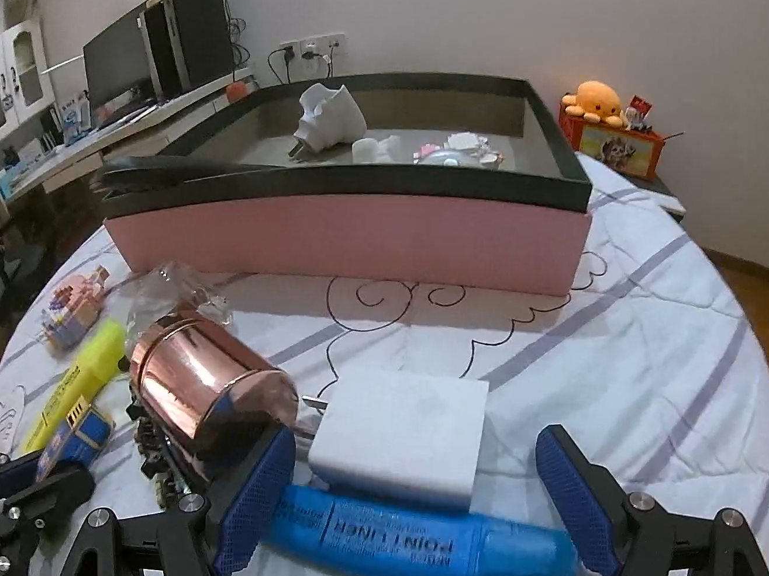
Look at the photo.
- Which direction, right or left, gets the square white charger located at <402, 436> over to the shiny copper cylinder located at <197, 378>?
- left
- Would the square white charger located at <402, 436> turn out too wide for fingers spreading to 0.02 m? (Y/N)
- Y
